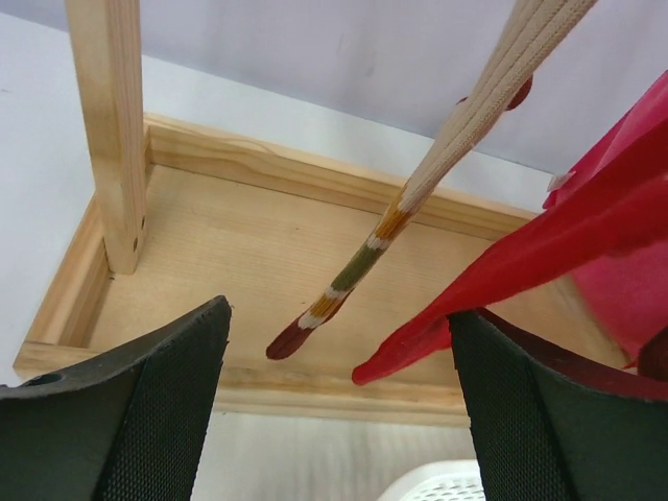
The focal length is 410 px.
Operator: If you stood where the camera is, facing the same way, which way, right or left, would you turn your head to look straight at the wooden tray at (200, 213)?
Robot: Left.
Operator: Would turning the camera to the right make the white basket at (446, 480) drift toward the edge of the frame?
Robot: No.
